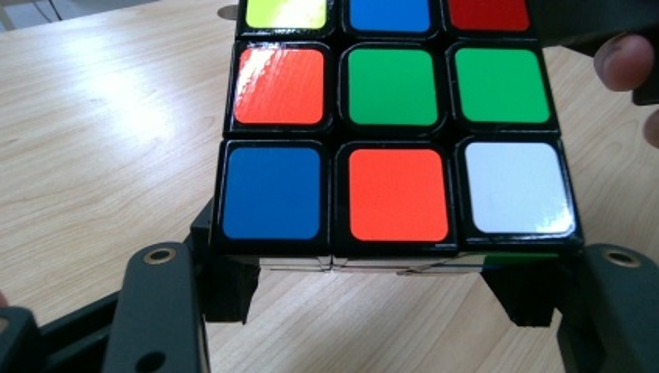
In camera coordinates, the spot at column 574, row 244 has a depth of 0.06 meters.
From the lens, the wooden table at column 100, row 132 is about 0.24 meters away.
As far as I can tell, the spot at column 78, row 165 is 0.22 meters from the camera.
Taking depth into account, the colour cube at column 394, row 132 and the wooden table at column 100, row 132 are 0.25 meters apart.
In the comparison between the spot at column 554, row 123 and the spot at column 652, row 84, the closer to the camera is the spot at column 554, row 123.
distance from the spot at column 554, row 123 to the spot at column 78, row 165 is roughly 0.26 meters
From the viewpoint of this photo, the colour cube at column 394, row 132 is 0.07 meters away.
The distance from the camera to the spot at column 296, row 258 is 0.06 meters.
